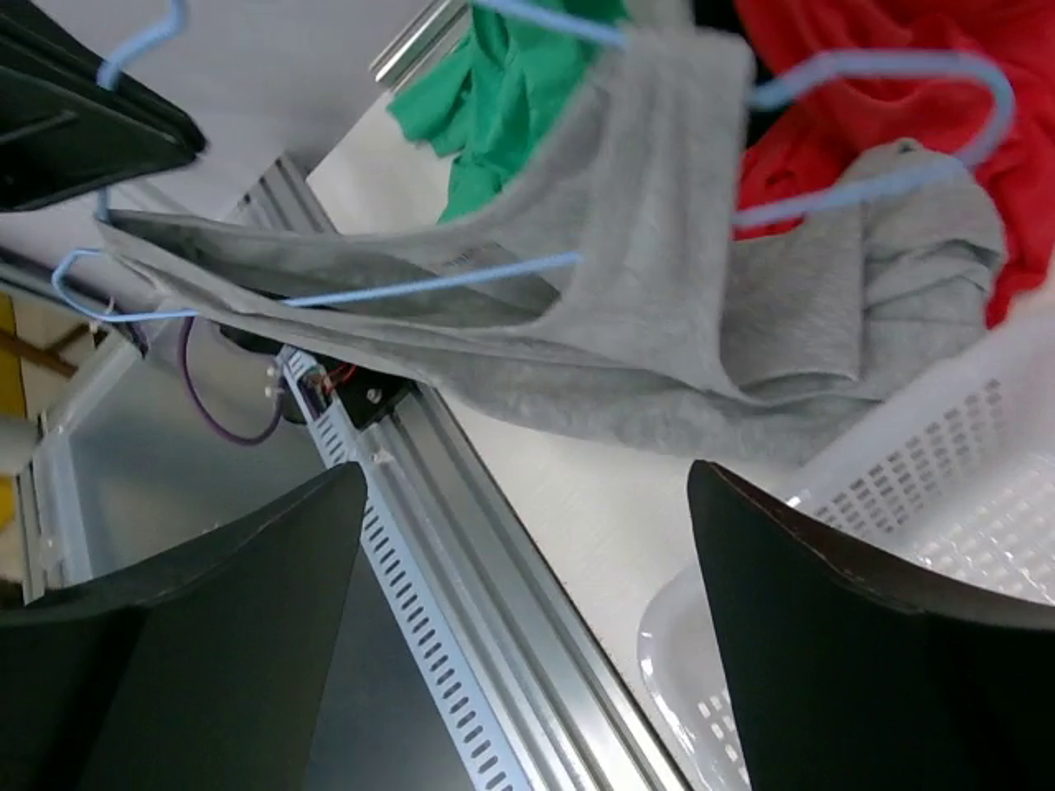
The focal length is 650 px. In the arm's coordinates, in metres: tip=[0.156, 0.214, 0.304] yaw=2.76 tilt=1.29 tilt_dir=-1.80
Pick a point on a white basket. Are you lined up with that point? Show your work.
White basket: at (940, 478)
Spot straight below the gripper: (757, 586)
Offset right in the picture: about 0.104 m
Offset up in the picture: about 0.044 m
Picture right, in the arm's axes = (cos(yaw), sin(yaw)) = (cos(2.76), sin(2.76)) = (-0.928, 0.372)
Picture up, in the arm's axes = (-sin(yaw), cos(yaw)) = (-0.372, -0.928)
Move = offset right * picture right + offset up * picture up = 0.104 * (-0.928, 0.372) + 0.044 * (-0.372, -0.928) = (-0.113, -0.002) m
Goal = tip + move = (0.156, 0.214) + (-0.113, -0.002) = (0.043, 0.212) m
Distance to move = sqrt((-0.113)^2 + (-0.002)^2) = 0.113 m
Lined up (within 0.02 m)? 0.113 >= 0.02, so no
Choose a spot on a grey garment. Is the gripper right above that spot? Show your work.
Grey garment: at (686, 345)
Spot straight below the gripper: (757, 586)
Offset right in the picture: about 0.011 m (measured parallel to the ground, though from here the point appears left of the landing spot)
Offset up in the picture: about 0.087 m
Picture right, in the arm's axes = (cos(yaw), sin(yaw)) = (cos(2.76), sin(2.76)) = (-0.928, 0.372)
Picture up, in the arm's axes = (-sin(yaw), cos(yaw)) = (-0.372, -0.928)
Move = offset right * picture right + offset up * picture up = 0.011 * (-0.928, 0.372) + 0.087 * (-0.372, -0.928) = (-0.043, -0.077) m
Goal = tip + move = (0.156, 0.214) + (-0.043, -0.077) = (0.113, 0.137) m
Distance to move = sqrt((-0.043)^2 + (-0.077)^2) = 0.088 m
Lined up (within 0.02 m)? 0.088 >= 0.02, so no
